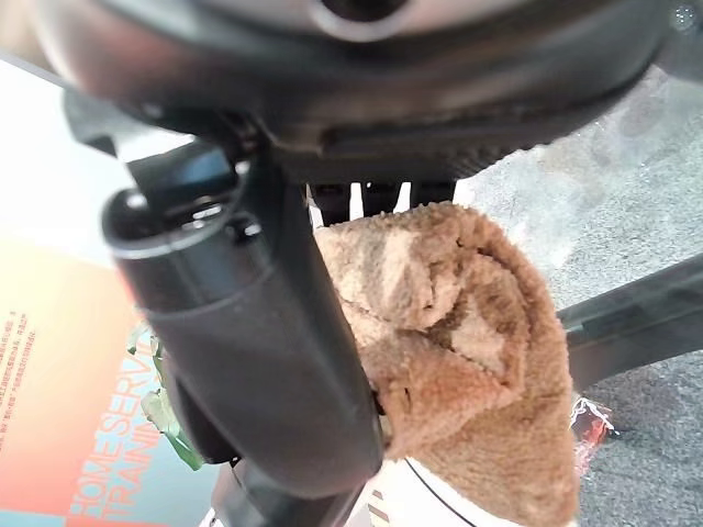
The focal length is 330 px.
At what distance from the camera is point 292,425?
0.084 m

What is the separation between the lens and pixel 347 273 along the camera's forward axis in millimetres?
124

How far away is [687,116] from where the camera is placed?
0.543 meters

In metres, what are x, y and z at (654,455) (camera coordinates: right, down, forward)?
(0.473, 0.280, 0.496)

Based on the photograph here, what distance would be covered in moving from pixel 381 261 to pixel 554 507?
0.116 m

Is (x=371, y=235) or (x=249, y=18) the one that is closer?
(x=249, y=18)

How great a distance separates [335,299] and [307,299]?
0.013 metres

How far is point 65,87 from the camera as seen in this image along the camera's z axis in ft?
0.163

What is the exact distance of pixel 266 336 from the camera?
0.068 m

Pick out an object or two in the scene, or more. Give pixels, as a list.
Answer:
- cloth (461,331)

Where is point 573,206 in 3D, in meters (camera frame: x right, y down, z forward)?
(0.468, -0.139, 0.679)

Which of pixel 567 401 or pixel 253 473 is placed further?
pixel 253 473

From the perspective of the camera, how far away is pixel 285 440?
8.7cm

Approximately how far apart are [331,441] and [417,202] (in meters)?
0.088

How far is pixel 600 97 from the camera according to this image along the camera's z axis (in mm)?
48

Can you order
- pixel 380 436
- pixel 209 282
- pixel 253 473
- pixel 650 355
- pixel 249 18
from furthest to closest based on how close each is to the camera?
1. pixel 650 355
2. pixel 253 473
3. pixel 380 436
4. pixel 209 282
5. pixel 249 18

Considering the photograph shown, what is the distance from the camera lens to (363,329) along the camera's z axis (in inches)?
4.58

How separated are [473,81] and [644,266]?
686 millimetres
